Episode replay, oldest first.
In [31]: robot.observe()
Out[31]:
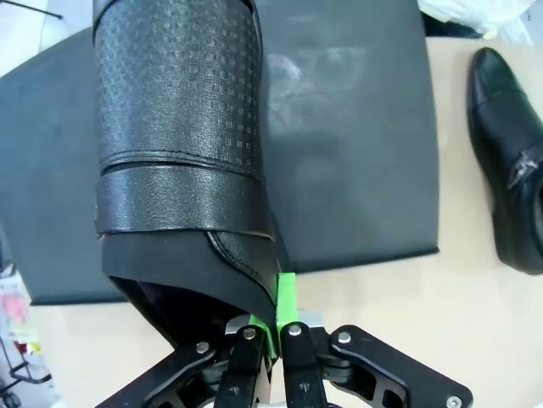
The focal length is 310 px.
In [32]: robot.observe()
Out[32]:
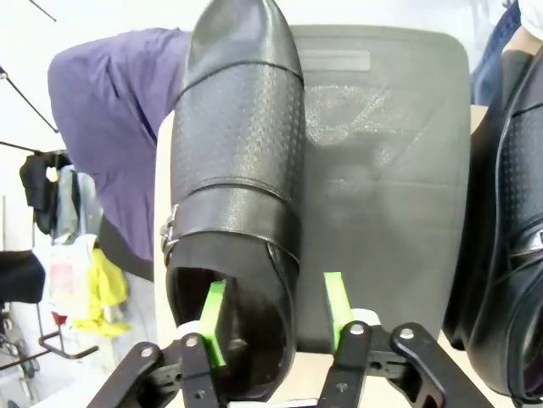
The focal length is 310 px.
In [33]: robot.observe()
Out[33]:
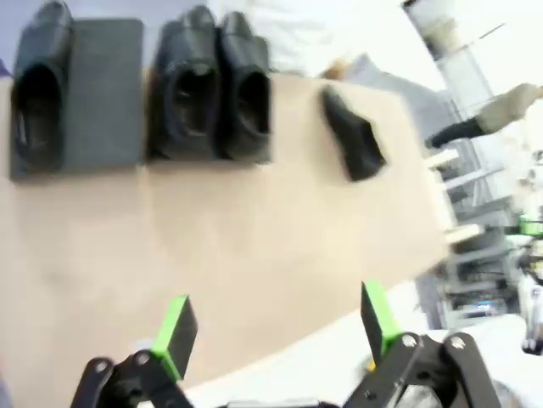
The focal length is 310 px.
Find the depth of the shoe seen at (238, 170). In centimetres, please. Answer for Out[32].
15.6 cm

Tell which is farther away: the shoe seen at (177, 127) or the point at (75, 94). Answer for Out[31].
The point at (75, 94)

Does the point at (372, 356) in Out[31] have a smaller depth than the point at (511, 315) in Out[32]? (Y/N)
Y

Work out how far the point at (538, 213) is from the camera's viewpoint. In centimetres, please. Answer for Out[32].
13.6 cm

